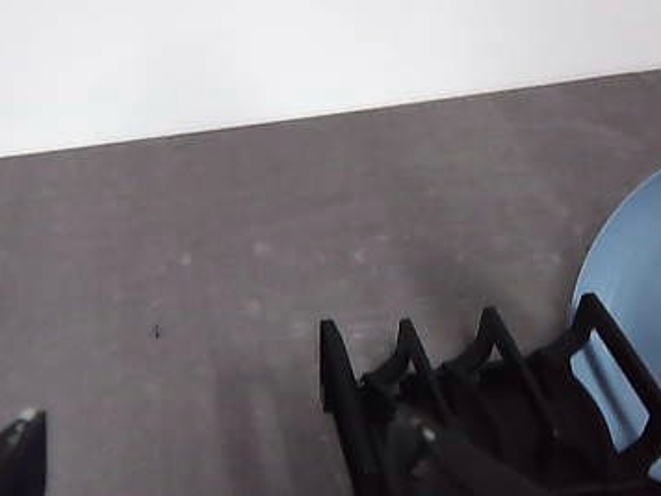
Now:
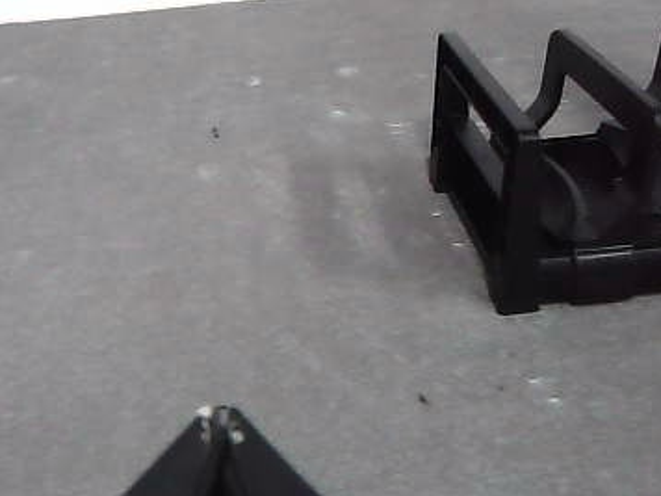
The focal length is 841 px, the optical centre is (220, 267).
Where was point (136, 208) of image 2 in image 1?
[100, 430]
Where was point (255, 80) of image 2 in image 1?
[186, 258]
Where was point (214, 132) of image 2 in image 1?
[155, 331]
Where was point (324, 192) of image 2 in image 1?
[242, 411]
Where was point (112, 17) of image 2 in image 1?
[59, 156]
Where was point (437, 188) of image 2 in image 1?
[325, 409]
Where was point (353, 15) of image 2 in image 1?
[267, 165]
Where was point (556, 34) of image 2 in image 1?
[405, 320]
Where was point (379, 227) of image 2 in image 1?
[282, 454]
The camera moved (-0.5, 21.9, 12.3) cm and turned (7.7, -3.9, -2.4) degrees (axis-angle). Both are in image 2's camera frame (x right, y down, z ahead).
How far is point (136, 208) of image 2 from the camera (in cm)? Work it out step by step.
Same point in image 1: (100, 430)
Lens distortion: small
Corrected for the turn = (100, 430) rotated by (-7.7, 3.9, 2.4) degrees = (145, 545)
Disparity in y = 545 - 208 = 337 px
Pixels from centre = 545 - 267 = 278 px
Depth = (focal length · move down - pixels from centre · move ahead) / disparity = (841 · 21.9 - 278 · 12.3) / 337 = (18417.9 - 3419.4) / 337 = 14998.5 / 337 = 44.5 cm
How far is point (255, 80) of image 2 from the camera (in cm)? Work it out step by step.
Same point in image 1: (186, 258)
Lens distortion: small
Corrected for the turn = (186, 258) rotated by (-7.7, 3.9, 2.4) degrees = (241, 371)
Disparity in y = 371 - 80 = 291 px
Pixels from centre = 371 - 267 = 104 px
Depth = (focal length · move down - pixels from centre · move ahead) / disparity = (841 · 21.9 - 104 · 12.3) / 291 = (18417.9 - 1279.2) / 291 = 17138.7 / 291 = 58.9 cm
